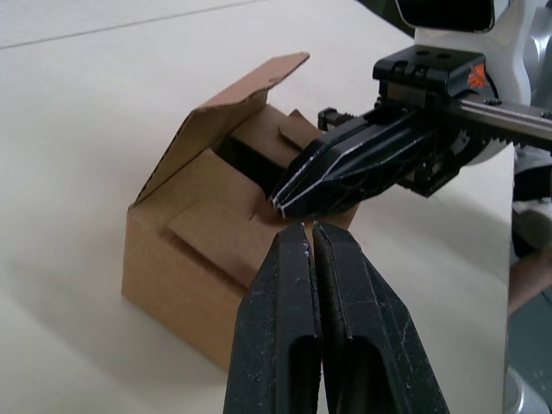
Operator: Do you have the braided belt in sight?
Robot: no
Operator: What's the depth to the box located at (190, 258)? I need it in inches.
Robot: about 4.4 in
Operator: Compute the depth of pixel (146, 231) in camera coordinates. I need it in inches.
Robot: about 4.5 in
